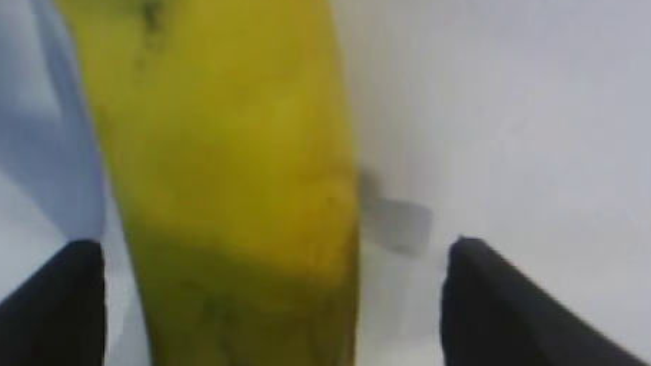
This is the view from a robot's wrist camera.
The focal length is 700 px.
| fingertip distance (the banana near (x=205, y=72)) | 5.5 cm. |
